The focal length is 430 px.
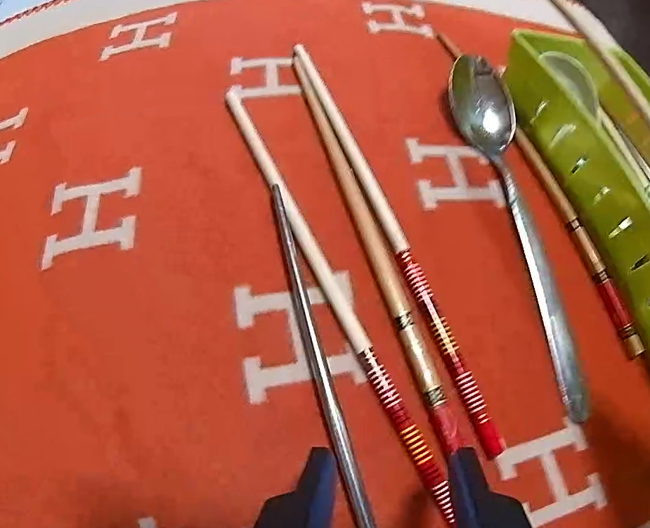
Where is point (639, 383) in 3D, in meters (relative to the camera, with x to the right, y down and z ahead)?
(0.152, 0.052, 0.164)

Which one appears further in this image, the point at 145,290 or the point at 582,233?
the point at 582,233

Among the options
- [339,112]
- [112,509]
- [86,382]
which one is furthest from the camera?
[339,112]

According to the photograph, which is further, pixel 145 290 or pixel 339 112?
pixel 339 112

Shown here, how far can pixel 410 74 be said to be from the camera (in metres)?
0.240

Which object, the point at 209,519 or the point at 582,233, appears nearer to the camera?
the point at 209,519

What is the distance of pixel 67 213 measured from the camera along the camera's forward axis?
0.175m

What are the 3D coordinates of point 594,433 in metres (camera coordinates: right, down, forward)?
(0.117, 0.070, 0.151)

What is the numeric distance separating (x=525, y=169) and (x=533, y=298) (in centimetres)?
7.9

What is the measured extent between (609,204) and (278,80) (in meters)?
0.184

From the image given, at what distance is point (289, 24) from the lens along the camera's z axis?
25.4 centimetres

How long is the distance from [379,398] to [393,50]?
214mm

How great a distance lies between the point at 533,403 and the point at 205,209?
0.524ft

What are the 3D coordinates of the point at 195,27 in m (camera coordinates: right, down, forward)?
(-0.088, -0.159, 0.247)

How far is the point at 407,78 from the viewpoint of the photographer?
9.37 inches

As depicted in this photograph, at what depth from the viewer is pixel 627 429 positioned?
0.152m

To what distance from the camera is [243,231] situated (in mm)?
177

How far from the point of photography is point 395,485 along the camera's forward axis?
0.136m

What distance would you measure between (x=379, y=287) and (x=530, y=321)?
69 millimetres

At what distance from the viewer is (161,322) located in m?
0.156

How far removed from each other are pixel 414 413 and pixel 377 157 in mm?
120

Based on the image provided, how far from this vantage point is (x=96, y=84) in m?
0.216

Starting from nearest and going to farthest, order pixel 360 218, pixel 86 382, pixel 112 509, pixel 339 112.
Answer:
pixel 112 509 → pixel 86 382 → pixel 360 218 → pixel 339 112
